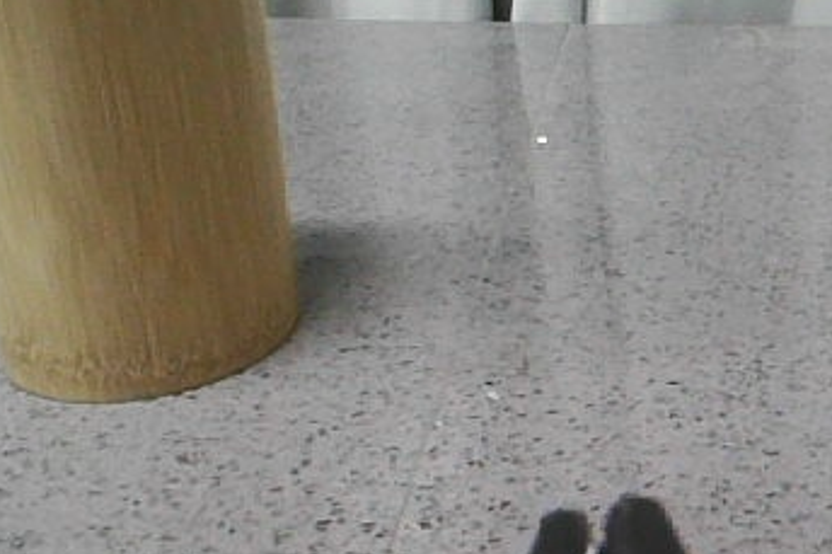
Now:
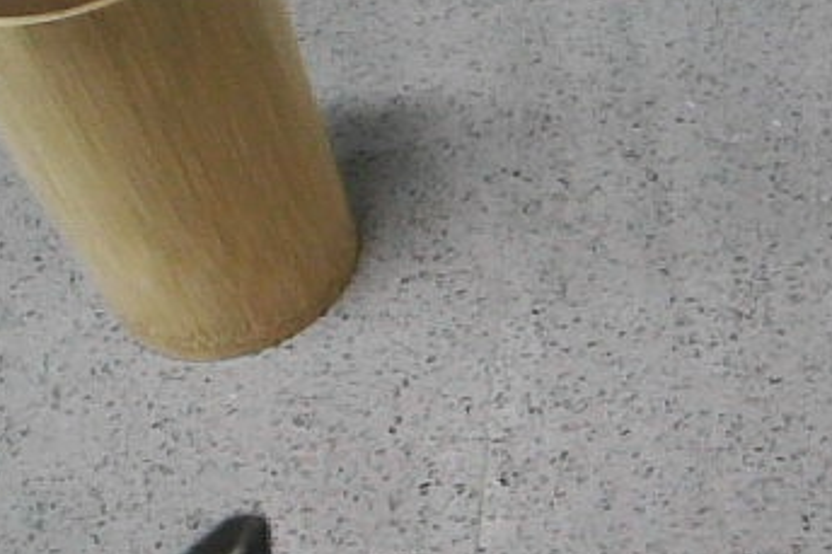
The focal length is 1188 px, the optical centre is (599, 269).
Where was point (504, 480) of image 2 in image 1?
[425, 523]
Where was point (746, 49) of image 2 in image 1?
[743, 210]
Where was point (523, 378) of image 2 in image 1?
[466, 435]
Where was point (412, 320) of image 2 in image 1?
[343, 382]
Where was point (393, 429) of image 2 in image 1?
[296, 471]
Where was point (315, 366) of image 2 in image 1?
[217, 413]
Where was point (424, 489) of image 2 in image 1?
[322, 526]
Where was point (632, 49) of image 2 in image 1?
[623, 205]
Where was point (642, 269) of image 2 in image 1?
[618, 356]
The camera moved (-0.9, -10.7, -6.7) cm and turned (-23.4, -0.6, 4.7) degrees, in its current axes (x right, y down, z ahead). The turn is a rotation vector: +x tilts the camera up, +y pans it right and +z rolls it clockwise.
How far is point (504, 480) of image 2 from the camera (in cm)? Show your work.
In image 1: (425, 523)
Lens distortion: small
Corrected for the turn = (425, 523) rotated by (23.4, 0.6, -4.7) degrees = (440, 44)
Disparity in y = 44 - 480 = -436 px
Pixels from centre = 44 - 269 = -225 px
Depth = (focal length · move down - pixels from centre · move ahead) / disparity = (1188 · (-10.7) - (-225) · (-6.7)) / (-436) = (-12711.6 - 1507.5) / (-436) = -14219.1 / (-436) = 32.6 cm
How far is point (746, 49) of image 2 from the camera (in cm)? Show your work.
In image 1: (743, 210)
Lens distortion: small
Corrected for the turn = (743, 210) rotated by (23.4, 0.6, -4.7) degrees = (746, -331)
Disparity in y = -331 - 49 = -380 px
Pixels from centre = -331 - 269 = -600 px
Depth = (focal length · move down - pixels from centre · move ahead) / disparity = (1188 · (-10.7) - (-600) · (-6.7)) / (-380) = (-12711.6 - 4020) / (-380) = -16731.6 / (-380) = 44.0 cm
